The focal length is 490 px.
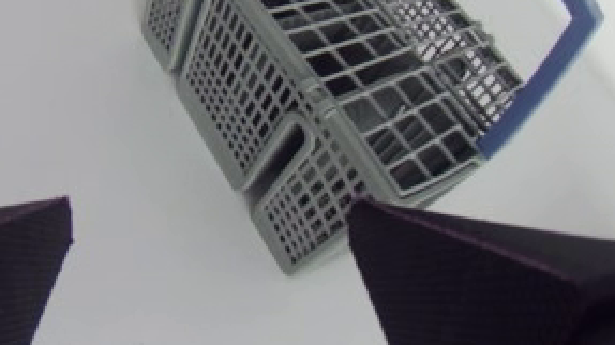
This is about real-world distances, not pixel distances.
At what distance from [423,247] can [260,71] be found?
0.18 m

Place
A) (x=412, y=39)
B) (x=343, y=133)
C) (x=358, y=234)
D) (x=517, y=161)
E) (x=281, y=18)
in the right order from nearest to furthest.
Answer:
(x=358, y=234)
(x=343, y=133)
(x=281, y=18)
(x=412, y=39)
(x=517, y=161)

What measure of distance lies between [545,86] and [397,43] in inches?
3.23

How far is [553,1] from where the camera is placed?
652mm

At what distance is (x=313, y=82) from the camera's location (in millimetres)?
212

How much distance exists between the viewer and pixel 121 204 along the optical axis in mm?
271

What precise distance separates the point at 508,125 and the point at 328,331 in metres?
0.16

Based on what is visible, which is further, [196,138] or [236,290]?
[196,138]

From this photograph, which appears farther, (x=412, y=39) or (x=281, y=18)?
(x=412, y=39)

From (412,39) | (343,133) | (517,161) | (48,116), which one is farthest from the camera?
(517,161)

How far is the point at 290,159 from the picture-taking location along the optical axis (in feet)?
0.85

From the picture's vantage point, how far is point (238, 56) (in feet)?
0.85

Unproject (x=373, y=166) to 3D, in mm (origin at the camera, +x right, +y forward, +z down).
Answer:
(28, 202, -2)

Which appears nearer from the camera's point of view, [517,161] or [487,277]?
[487,277]

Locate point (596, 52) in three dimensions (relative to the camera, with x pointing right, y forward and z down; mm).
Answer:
(446, 630, -154)

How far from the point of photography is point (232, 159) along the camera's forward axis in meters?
0.30

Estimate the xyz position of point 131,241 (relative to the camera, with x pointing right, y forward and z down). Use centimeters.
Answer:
(-9.8, 26.4, 4.1)

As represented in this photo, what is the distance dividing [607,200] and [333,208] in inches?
16.13

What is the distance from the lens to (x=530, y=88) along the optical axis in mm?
201

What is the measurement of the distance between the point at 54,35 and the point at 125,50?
54 millimetres

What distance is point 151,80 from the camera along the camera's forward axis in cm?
31.9

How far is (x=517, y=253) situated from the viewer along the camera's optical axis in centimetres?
6.6

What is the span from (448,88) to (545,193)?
0.26 meters
